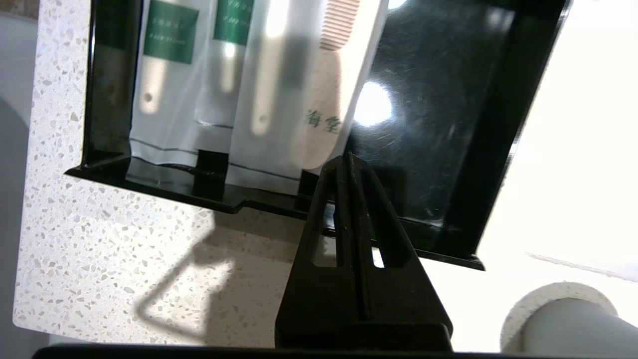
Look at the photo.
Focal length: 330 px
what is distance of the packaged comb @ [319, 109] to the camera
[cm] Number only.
18.3
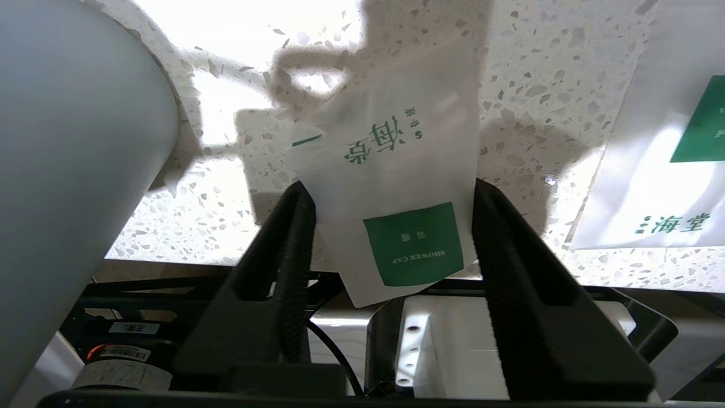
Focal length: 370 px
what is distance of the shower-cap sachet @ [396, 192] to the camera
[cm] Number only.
12.2
